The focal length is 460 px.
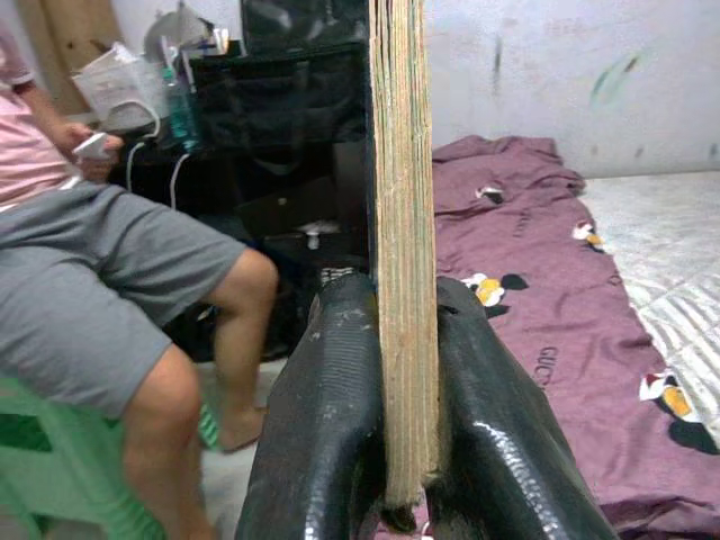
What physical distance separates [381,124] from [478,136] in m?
1.37

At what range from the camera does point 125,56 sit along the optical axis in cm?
123.7

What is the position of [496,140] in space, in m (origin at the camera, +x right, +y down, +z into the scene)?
(0.393, -0.378, 1.337)

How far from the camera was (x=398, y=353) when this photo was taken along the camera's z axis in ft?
0.21

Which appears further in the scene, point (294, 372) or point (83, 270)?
point (83, 270)

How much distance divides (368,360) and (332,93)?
102.4 cm

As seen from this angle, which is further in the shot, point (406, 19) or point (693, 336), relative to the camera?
point (693, 336)

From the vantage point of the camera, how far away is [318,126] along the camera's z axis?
40.58 inches

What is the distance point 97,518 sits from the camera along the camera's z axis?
843 mm

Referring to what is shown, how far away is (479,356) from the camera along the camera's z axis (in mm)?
62

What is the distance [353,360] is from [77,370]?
2.229 ft

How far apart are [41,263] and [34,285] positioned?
0.04 metres

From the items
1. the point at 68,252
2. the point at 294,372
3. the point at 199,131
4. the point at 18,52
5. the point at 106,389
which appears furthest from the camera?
the point at 199,131

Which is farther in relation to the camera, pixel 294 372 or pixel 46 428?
pixel 46 428

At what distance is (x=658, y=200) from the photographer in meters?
1.11

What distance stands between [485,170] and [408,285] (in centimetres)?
123.2

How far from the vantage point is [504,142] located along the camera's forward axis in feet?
4.29

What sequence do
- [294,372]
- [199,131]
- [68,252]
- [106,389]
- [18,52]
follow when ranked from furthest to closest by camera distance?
1. [199,131]
2. [18,52]
3. [68,252]
4. [106,389]
5. [294,372]

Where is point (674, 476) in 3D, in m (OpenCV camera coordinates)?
(0.309, 0.206, 0.450)

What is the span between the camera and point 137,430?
0.62 m

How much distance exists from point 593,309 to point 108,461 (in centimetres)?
85.3

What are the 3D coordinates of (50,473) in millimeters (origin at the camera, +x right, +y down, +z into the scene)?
(-568, 371, 828)

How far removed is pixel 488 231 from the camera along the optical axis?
1.02 meters
